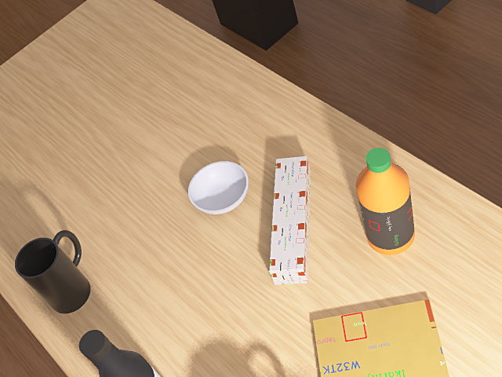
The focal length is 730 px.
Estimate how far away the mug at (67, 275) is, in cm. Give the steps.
True size ≈ 12.2 cm
Opposite edges: (32, 240), (88, 296)
Size in pixels = sqrt((88 - 32)^2 + (296 - 240)^2) = 79 px
Distance = focal length * true size / size in pixels = 730 * 12.2 / 79 = 112.7 cm
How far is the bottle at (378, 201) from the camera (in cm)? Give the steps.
True size ≈ 6.5 cm
Opposite edges: (359, 204), (410, 198)
Size in pixels = sqrt((410 - 359)^2 + (204 - 198)^2) = 51 px
Distance = focal length * true size / size in pixels = 730 * 6.5 / 51 = 93.0 cm
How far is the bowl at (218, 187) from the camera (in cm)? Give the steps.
True size ≈ 9.4 cm
Opposite edges: (198, 208), (240, 166)
Size in pixels = sqrt((240 - 198)^2 + (208 - 166)^2) = 59 px
Distance = focal length * true size / size in pixels = 730 * 9.4 / 59 = 116.3 cm
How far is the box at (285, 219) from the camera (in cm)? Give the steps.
True size ≈ 5.4 cm
Opposite edges: (272, 219), (309, 220)
Size in pixels = sqrt((309 - 272)^2 + (220 - 219)^2) = 37 px
Distance = focal length * true size / size in pixels = 730 * 5.4 / 37 = 106.5 cm
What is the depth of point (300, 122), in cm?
121.0
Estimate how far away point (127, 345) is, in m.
1.042
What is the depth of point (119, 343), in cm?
104.7
